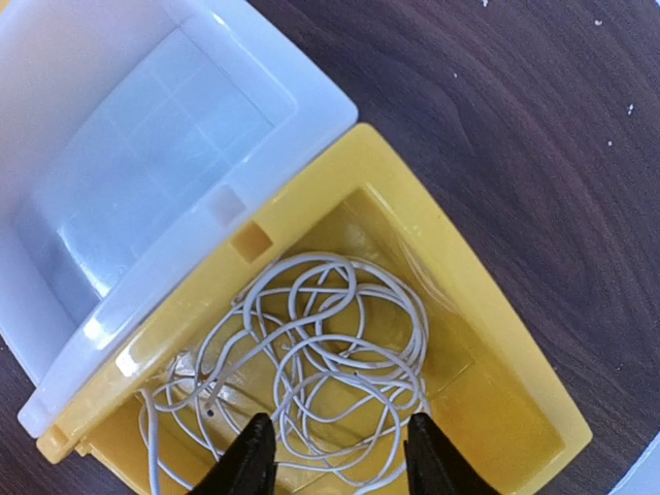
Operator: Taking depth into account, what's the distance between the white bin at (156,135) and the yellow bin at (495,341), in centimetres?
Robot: Around 15.7 centimetres, point to point.
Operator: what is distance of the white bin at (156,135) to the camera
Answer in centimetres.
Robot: About 14.2 centimetres.
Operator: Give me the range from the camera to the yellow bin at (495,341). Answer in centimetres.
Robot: That's 7.6 centimetres.
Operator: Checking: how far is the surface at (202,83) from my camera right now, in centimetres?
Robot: About 14.1 centimetres from the camera.
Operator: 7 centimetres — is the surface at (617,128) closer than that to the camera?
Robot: Nope
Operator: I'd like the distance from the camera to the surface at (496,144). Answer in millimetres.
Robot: Estimated at 150 millimetres.
